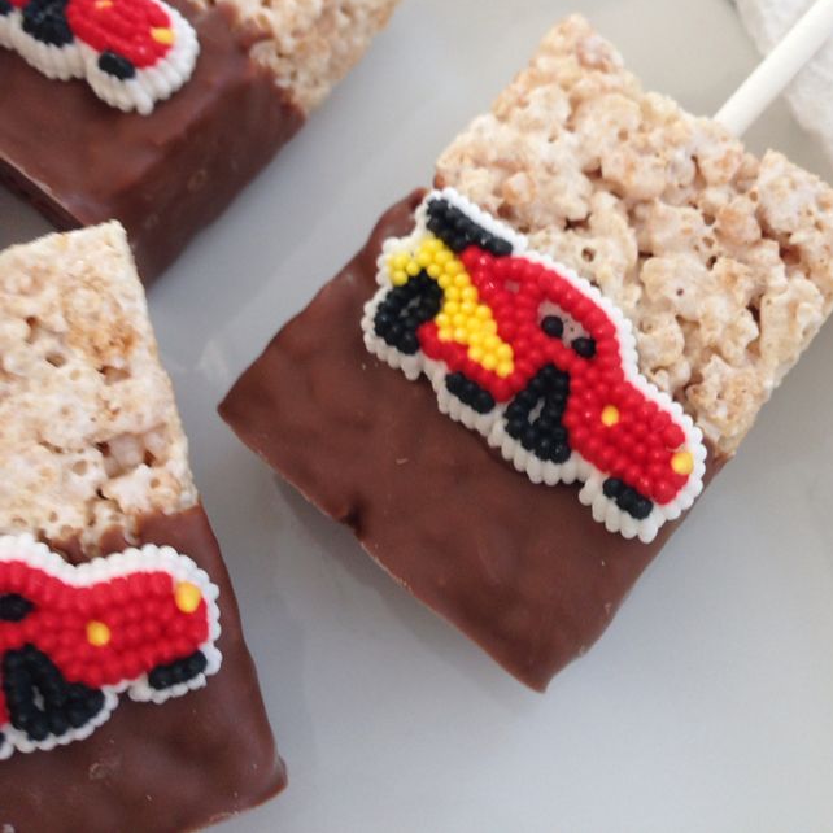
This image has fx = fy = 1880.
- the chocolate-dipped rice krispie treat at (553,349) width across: 4 cm.
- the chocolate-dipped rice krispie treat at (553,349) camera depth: 20 cm.
